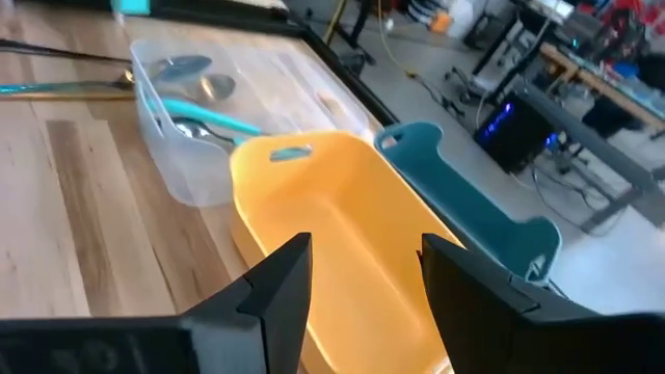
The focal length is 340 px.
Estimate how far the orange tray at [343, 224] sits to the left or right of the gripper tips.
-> Left by 6 millimetres.
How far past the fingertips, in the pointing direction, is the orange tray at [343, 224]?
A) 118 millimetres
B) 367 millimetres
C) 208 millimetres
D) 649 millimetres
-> C
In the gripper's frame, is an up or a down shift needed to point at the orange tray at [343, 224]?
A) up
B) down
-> B
